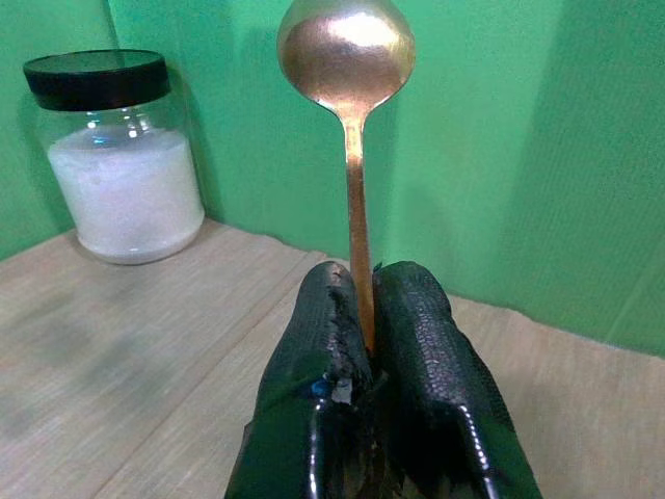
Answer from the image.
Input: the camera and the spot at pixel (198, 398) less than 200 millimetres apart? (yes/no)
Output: no
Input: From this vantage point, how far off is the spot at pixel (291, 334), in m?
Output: 0.072 metres
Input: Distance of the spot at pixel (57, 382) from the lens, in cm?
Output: 26.7 centimetres
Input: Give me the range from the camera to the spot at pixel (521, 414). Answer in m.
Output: 0.255 metres
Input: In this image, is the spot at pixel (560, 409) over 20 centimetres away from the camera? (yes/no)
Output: yes
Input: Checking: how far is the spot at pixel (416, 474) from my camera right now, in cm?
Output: 6.1 centimetres
